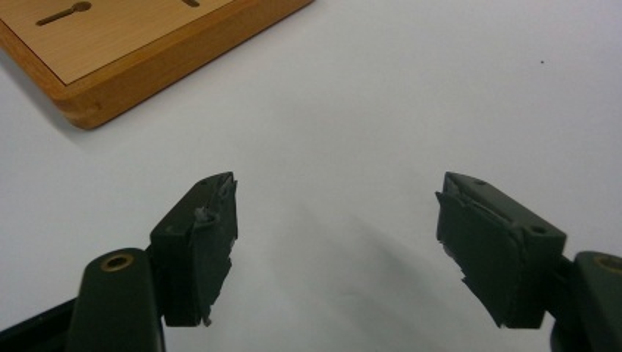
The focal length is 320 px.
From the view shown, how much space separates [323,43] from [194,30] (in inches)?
2.92

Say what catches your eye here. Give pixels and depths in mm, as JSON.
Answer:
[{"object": "board", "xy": [138, 60], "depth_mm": 149}]

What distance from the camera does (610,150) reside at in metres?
0.156

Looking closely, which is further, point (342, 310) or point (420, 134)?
point (420, 134)

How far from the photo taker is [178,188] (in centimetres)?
13.8

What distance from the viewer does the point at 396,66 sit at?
0.184 meters

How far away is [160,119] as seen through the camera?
0.519 ft

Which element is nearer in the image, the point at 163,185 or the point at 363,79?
the point at 163,185

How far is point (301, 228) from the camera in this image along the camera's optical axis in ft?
0.427

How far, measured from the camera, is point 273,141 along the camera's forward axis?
153 mm

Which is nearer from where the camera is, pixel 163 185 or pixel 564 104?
pixel 163 185

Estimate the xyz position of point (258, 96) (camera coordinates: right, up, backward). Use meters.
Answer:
(-0.027, 0.042, -0.169)

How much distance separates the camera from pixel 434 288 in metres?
0.119

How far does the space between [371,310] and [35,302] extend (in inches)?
4.68

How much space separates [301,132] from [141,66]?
82 millimetres

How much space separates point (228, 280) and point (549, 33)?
246mm

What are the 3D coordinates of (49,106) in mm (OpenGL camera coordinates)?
(-132, 35, -160)

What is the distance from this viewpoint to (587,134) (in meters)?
0.161
